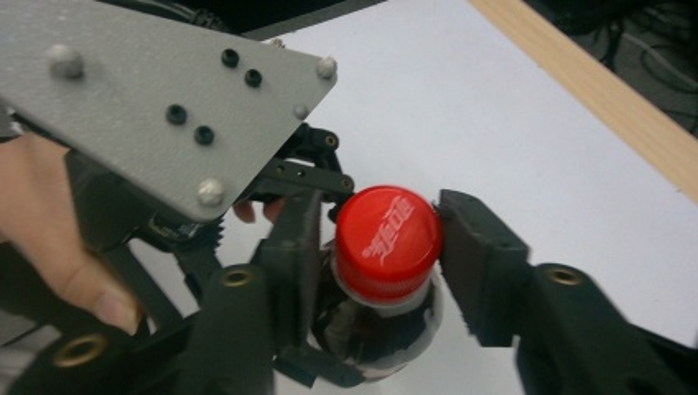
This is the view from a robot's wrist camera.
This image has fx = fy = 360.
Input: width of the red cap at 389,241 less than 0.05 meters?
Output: yes
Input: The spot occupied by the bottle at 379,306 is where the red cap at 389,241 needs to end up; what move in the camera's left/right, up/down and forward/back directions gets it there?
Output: 0.002 meters to the left; 0.023 meters down; 0.013 meters forward
